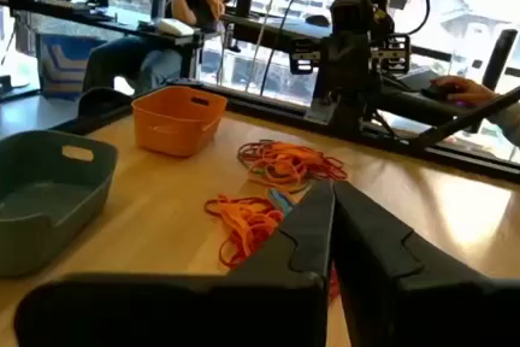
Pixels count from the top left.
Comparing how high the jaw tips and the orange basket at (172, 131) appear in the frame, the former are lower.
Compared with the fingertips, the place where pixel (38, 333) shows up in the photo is lower.
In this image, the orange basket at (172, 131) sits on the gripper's left.
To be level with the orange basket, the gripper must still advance 39.6 cm.
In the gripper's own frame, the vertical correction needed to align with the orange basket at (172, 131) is 12.1 cm down.
